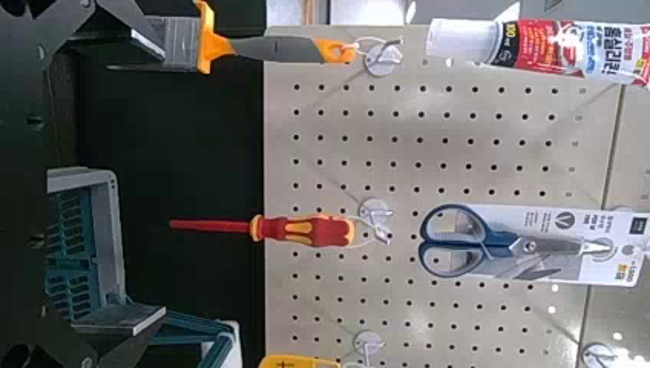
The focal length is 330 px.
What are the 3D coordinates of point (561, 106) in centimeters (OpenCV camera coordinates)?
(26.2, -9.1, 36.8)

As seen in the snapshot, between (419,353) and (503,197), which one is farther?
(419,353)

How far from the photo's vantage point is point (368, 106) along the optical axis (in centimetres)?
38.4

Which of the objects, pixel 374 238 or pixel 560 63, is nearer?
pixel 560 63

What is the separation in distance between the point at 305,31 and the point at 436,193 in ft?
0.789

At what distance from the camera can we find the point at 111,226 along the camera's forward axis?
0.300 metres

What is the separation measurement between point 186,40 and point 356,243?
28.3 centimetres

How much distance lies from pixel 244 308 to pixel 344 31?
0.376m

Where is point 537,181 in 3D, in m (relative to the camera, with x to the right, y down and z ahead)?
(0.243, -0.007, 0.382)

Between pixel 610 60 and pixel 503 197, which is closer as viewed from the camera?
pixel 610 60

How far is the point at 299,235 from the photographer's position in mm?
327

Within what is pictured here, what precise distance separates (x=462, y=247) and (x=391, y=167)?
126 millimetres

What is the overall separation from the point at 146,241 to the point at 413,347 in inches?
14.98

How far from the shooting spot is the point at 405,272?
411 mm

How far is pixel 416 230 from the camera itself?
40.2cm

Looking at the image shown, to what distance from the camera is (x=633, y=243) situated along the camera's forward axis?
0.302 metres

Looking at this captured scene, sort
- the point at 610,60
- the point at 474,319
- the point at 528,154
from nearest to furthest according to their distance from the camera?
1. the point at 610,60
2. the point at 528,154
3. the point at 474,319

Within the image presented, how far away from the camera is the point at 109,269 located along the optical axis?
1.008 ft

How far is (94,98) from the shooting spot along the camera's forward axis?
43.0cm

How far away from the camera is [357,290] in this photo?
0.420m

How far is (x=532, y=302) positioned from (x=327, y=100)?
1.152ft

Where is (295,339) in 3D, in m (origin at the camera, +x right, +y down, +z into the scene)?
(-0.042, 0.201, 0.438)

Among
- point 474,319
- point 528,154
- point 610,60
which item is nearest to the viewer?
point 610,60
